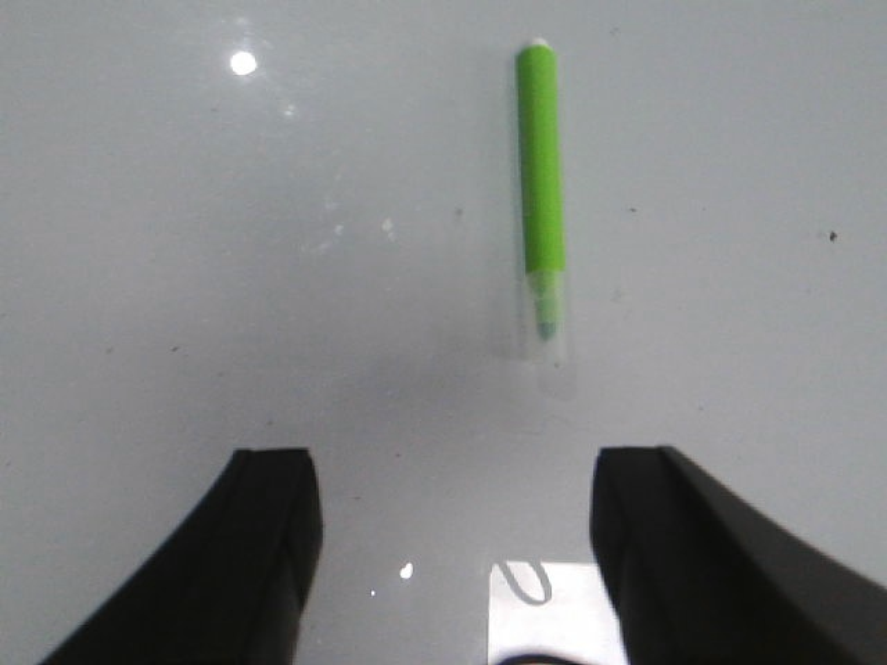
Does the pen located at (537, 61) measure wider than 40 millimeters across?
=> No.
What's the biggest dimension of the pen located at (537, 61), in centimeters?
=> About 14 centimeters.
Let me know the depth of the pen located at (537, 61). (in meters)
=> Its depth is about 0.29 meters.
